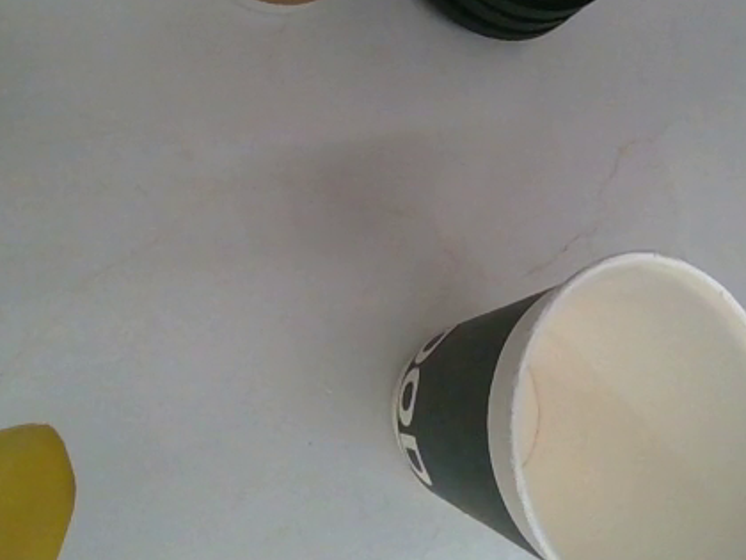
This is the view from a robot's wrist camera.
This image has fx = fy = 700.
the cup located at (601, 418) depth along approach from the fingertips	0.122m
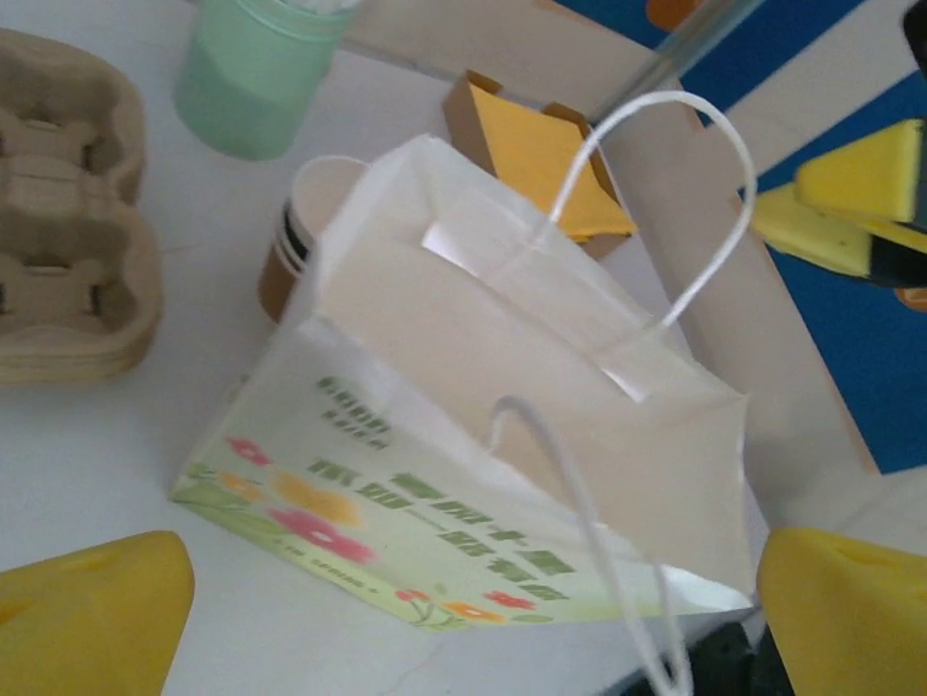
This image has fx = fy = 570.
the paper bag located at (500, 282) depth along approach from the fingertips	0.199m
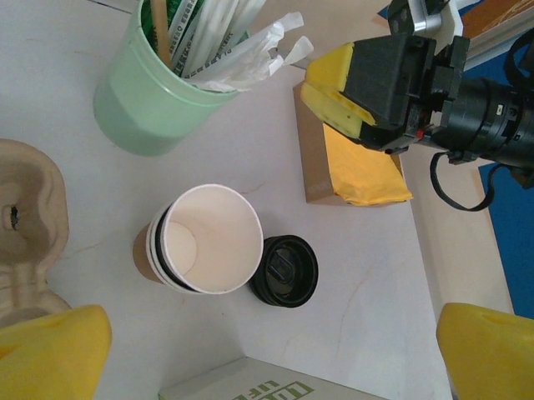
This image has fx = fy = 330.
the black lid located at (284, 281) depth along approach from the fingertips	0.268m
